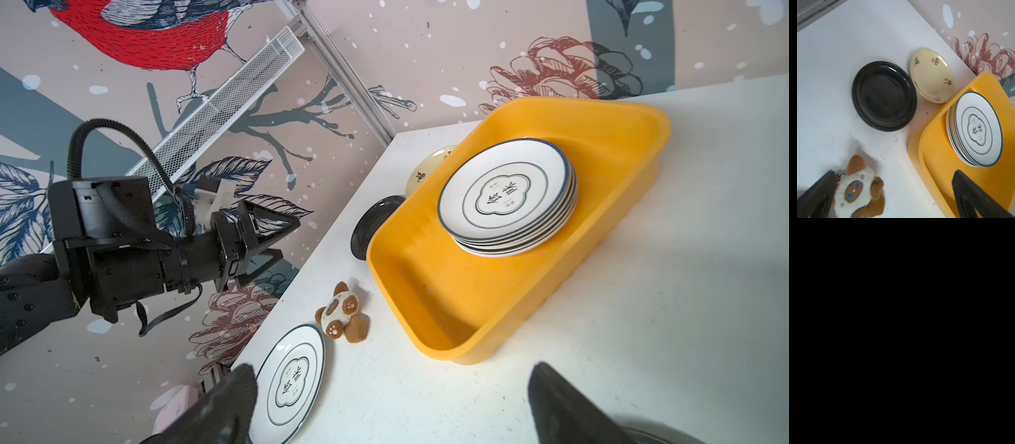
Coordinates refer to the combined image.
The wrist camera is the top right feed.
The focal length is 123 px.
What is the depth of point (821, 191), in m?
0.078
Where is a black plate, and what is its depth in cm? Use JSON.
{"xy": [884, 96], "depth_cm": 28.0}
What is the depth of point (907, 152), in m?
0.274
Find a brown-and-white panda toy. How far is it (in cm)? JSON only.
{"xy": [859, 190], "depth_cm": 19.1}
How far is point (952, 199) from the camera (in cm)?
28.8
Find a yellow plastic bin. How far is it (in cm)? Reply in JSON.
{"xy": [937, 164], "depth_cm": 29.3}
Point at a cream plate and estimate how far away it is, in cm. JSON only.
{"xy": [931, 75], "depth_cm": 35.6}
